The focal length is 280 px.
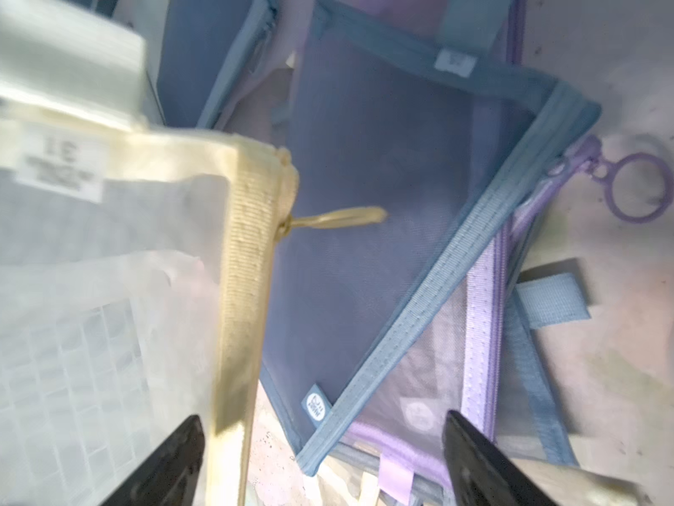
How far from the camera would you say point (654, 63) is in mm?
113

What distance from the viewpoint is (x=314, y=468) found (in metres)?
0.18

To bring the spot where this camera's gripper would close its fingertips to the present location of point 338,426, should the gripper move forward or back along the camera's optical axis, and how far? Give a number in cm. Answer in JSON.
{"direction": "forward", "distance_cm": 6.9}

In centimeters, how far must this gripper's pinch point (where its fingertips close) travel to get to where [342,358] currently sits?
7.3

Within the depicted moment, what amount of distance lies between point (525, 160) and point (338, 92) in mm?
94

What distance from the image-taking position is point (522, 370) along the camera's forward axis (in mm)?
144

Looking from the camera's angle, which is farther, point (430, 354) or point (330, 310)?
point (330, 310)

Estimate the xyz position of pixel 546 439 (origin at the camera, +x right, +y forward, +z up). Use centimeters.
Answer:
(10.2, 14.6, -8.6)

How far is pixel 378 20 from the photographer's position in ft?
0.44

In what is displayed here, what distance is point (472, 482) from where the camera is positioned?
0.08m

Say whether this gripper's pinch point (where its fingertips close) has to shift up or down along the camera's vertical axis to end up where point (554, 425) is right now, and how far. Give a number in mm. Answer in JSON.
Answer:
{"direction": "down", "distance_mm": 23}

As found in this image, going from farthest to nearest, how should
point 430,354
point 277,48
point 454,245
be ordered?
point 277,48, point 430,354, point 454,245

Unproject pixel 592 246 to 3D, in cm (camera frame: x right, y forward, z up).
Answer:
(10.7, 12.9, 0.2)

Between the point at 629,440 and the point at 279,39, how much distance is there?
0.888 feet

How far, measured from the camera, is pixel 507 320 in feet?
0.48

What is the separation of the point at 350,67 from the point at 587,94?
10.0cm

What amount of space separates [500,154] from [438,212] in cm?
2.9

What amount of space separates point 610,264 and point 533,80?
0.257 ft

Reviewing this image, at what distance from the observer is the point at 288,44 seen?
0.19 meters

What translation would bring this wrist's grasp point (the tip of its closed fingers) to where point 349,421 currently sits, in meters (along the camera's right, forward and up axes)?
(0.013, 0.067, -0.036)

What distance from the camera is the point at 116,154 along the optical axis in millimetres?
70

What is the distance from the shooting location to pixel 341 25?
14.3cm

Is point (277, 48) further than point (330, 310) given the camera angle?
Yes

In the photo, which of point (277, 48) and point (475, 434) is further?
point (277, 48)

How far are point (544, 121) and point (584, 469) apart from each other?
150mm

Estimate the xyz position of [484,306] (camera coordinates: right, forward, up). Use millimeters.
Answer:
(64, 129, -22)

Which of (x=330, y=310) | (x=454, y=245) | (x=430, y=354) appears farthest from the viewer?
(x=330, y=310)
